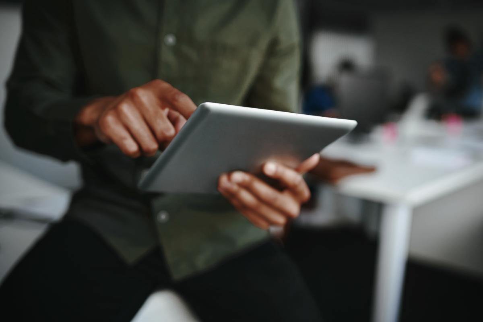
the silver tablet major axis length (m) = 0.250
